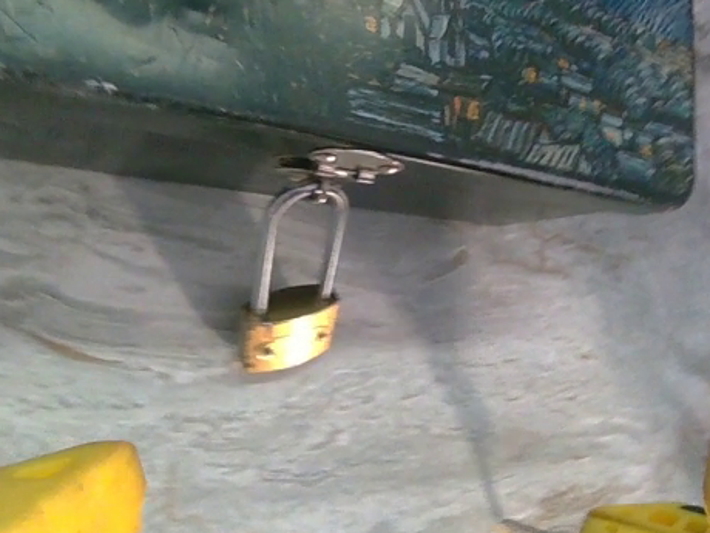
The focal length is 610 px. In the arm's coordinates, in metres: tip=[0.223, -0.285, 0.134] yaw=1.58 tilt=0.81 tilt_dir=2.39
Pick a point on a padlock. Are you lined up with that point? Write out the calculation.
Padlock: at (289, 331)
Where the gripper would land if it went straight down: (198, 390)
Gap right in the picture: about 0.020 m
Gap up in the picture: about 0.018 m
Picture right, in the arm's axes = (cos(yaw), sin(yaw)) = (cos(1.58), sin(1.58)) = (-0.009, 1.000)
Picture up, in the arm's axes = (-sin(yaw), cos(yaw)) = (-1.000, -0.009)
Move = gap right * picture right + gap up * picture up = 0.020 * (-0.009, 1.000) + 0.018 * (-1.000, -0.009) = (-0.018, 0.020) m
Target = tip + move = (0.223, -0.285) + (-0.018, 0.020) = (0.205, -0.265) m
Distance to move = sqrt((-0.018)^2 + 0.020^2) = 0.027 m
Lined up (within 0.02 m)? 0.027 >= 0.02, so no
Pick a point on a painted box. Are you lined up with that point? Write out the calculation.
Painted box: at (528, 28)
Where the gripper would land if it went straight down: (198, 390)
Gap right in the picture: about 0.056 m
Gap up in the picture: about 0.097 m
Picture right, in the arm's axes = (cos(yaw), sin(yaw)) = (cos(1.58), sin(1.58)) = (-0.009, 1.000)
Picture up, in the arm's axes = (-sin(yaw), cos(yaw)) = (-1.000, -0.009)
Move = gap right * picture right + gap up * picture up = 0.056 * (-0.009, 1.000) + 0.097 * (-1.000, -0.009) = (-0.098, 0.055) m
Target = tip + move = (0.223, -0.285) + (-0.098, 0.055) = (0.125, -0.230) m
Distance to move = sqrt((-0.098)^2 + 0.055^2) = 0.112 m
Lined up (within 0.02 m)? 0.112 >= 0.02, so no
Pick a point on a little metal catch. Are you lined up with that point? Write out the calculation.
Little metal catch: at (343, 162)
Where the gripper would land if it went straight down: (198, 390)
Gap right in the picture: about 0.009 m
Gap up in the picture: about 0.058 m
Picture right, in the arm's axes = (cos(yaw), sin(yaw)) = (cos(1.58), sin(1.58)) = (-0.009, 1.000)
Picture up, in the arm's axes = (-sin(yaw), cos(yaw)) = (-1.000, -0.009)
Move = gap right * picture right + gap up * picture up = 0.009 * (-0.009, 1.000) + 0.058 * (-1.000, -0.009) = (-0.058, 0.008) m
Target = tip + move = (0.223, -0.285) + (-0.058, 0.008) = (0.165, -0.277) m
Distance to move = sqrt((-0.058)^2 + 0.008^2) = 0.059 m
Lined up (within 0.02 m)? 0.059 >= 0.02, so no
